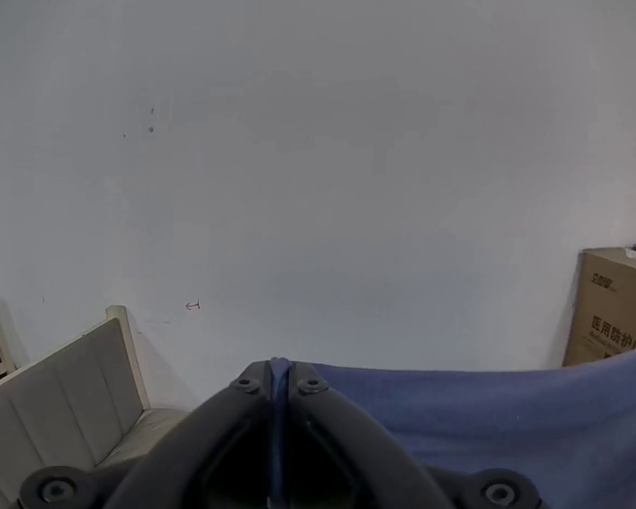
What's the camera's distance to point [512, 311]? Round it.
33in.
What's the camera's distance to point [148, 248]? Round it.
34in.
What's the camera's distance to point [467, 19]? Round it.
27in.
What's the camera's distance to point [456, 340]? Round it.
34in.
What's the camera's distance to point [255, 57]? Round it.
29in.
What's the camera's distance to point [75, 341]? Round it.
26in.
